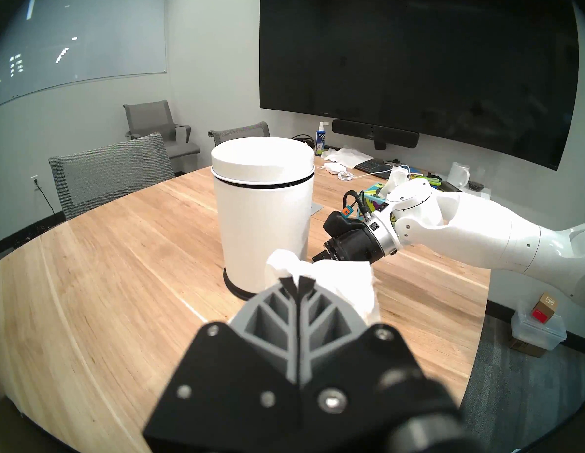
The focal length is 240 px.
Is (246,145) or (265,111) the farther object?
(265,111)

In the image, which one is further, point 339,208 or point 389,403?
point 339,208

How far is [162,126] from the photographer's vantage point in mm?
2251

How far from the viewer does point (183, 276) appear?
1.639 ft

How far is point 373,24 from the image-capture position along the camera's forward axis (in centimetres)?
95.4

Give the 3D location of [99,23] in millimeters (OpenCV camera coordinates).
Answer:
(-1688, -1737, 1483)

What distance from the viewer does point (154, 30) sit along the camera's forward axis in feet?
6.254

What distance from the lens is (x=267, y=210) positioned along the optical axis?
13.91 inches

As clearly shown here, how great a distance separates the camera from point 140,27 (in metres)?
1.796

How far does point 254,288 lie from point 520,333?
4.893 feet

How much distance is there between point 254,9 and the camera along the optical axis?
4.507ft

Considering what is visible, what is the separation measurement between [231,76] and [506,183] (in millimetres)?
1937

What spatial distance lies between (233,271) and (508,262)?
17.71 inches

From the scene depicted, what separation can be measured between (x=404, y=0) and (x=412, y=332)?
4.214ft

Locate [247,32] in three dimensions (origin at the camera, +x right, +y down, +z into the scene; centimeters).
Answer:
(-32.0, -135.2, 148.5)

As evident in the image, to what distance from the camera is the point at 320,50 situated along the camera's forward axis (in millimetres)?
1157

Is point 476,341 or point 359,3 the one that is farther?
point 359,3
